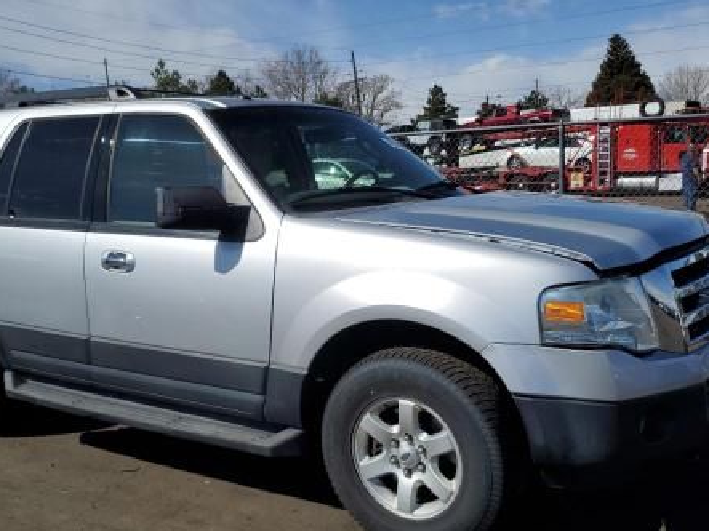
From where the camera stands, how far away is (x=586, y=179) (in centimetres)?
2031

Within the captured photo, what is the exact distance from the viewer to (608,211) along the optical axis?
3.81 metres

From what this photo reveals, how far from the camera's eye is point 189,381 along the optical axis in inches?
154

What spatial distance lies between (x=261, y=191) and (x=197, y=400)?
40.8 inches

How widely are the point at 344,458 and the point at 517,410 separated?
0.81 m

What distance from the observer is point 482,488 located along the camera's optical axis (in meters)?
3.15

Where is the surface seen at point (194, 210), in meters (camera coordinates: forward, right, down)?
(3.58, -0.68, -0.24)

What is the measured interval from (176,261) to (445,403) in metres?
1.46

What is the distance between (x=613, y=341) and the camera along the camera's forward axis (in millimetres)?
3019

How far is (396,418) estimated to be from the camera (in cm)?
344

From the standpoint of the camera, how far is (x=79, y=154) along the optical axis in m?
4.46

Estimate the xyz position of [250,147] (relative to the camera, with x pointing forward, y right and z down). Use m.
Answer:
(4.02, -0.50, -0.56)

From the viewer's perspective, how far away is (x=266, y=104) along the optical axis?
14.6 feet

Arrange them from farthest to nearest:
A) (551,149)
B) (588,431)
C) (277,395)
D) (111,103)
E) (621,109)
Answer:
(621,109), (551,149), (111,103), (277,395), (588,431)

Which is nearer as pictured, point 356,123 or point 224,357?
point 224,357

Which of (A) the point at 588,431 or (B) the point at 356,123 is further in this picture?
(B) the point at 356,123

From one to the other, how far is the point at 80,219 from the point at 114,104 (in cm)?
64

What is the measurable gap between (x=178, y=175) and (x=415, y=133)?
19.1 feet

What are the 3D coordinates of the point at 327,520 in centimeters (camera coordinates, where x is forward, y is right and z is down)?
(381, -13, 118)

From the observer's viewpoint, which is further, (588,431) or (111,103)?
(111,103)

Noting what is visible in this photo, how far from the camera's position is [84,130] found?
14.7 feet

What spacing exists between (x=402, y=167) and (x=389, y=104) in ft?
224

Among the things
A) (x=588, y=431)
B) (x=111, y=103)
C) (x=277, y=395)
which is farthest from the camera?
(x=111, y=103)
